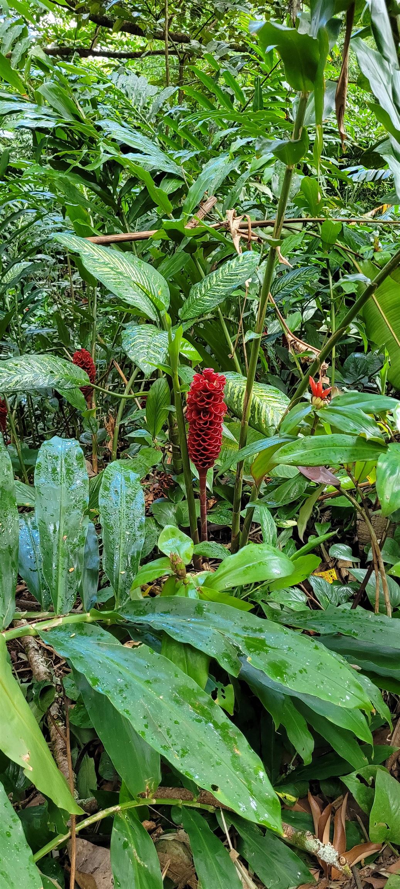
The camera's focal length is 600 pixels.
**Question:** Estimate the camera's range to the large green leaf seen at (254, 644).
**Answer:** ~32.8 inches

**Question:** is the green plant stem seen at (260, 323) closer than 30 inches to the camera
Return a boolean.
**Answer:** False

**Question:** does the leaf with white stripes seen at (122, 275) sit closer to the lens than pixel (0, 690) does
Return a boolean.
**Answer:** False

